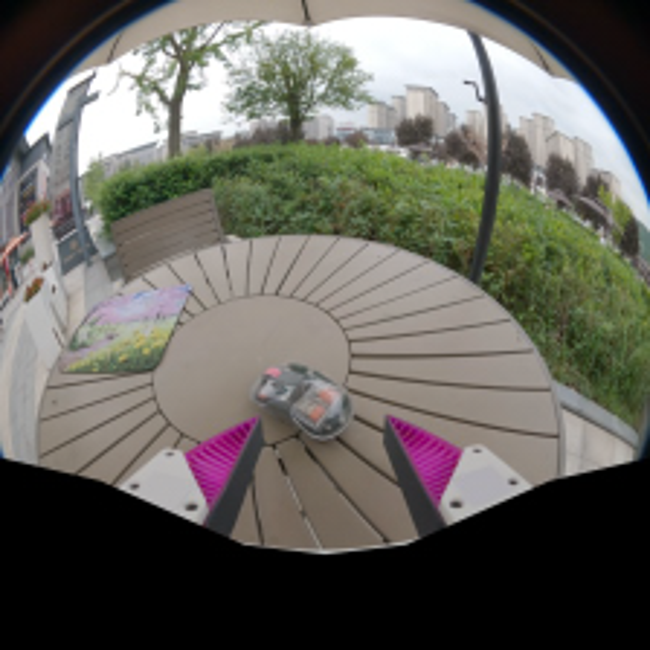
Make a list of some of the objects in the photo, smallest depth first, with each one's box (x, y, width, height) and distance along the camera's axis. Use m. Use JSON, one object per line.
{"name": "clear plastic container", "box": [252, 363, 102, 78], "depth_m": 0.212}
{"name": "colorful floral placemat", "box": [58, 284, 134, 90], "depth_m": 0.321}
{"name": "brown slatted chair", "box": [110, 189, 116, 92], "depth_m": 0.838}

